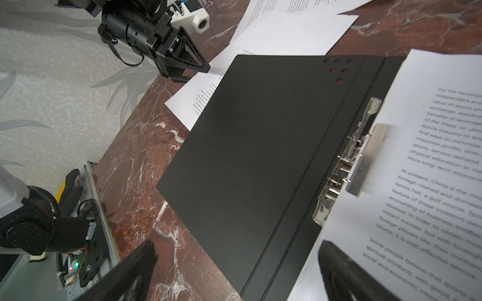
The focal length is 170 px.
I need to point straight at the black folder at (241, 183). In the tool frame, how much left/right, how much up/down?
right: 1.2 cm / down: 5.4 cm
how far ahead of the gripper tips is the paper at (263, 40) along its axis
34.1 cm
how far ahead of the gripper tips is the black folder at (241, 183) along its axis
12.9 cm
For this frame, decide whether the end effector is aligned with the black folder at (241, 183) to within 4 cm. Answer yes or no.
no
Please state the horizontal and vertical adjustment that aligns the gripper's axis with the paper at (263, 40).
right: 6.4 cm / up: 12.2 cm
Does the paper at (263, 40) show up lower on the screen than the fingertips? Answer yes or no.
no
